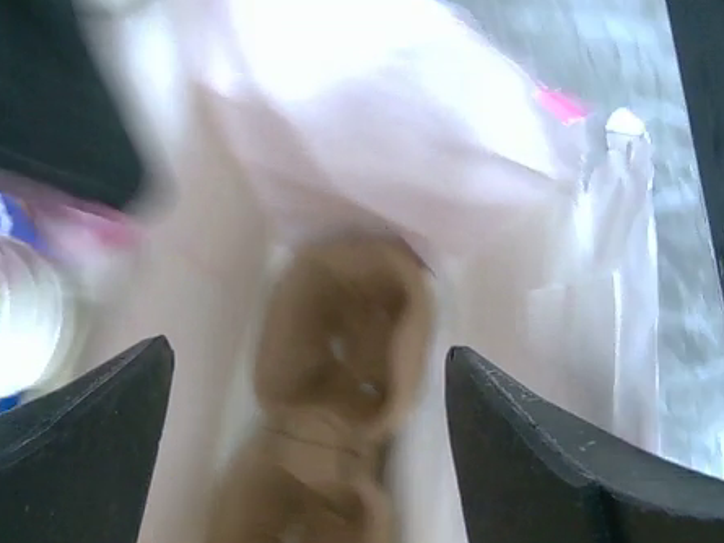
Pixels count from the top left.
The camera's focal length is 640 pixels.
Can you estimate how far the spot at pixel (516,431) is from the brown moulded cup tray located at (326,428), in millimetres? Approx. 231 millimetres
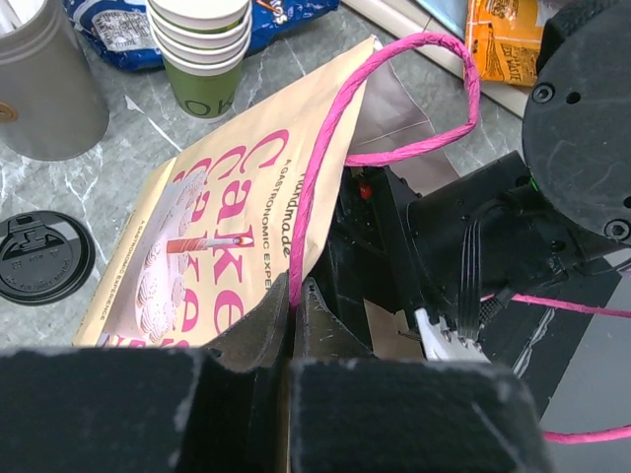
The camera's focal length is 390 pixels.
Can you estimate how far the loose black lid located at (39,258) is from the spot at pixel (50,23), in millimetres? Approx. 196 millimetres
